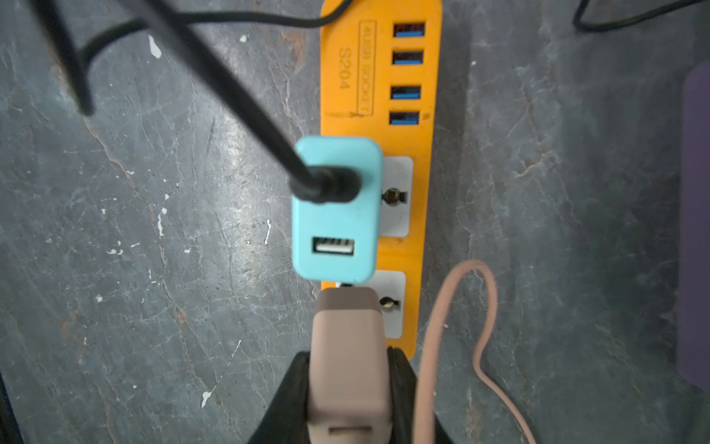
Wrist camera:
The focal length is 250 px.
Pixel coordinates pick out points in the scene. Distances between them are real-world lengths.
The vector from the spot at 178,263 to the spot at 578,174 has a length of 242 mm.
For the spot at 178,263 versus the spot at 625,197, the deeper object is the spot at 178,263.
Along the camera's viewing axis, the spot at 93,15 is 142 mm out.
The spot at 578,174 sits 129 mm from the camera.
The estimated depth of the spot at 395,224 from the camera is 114 mm.
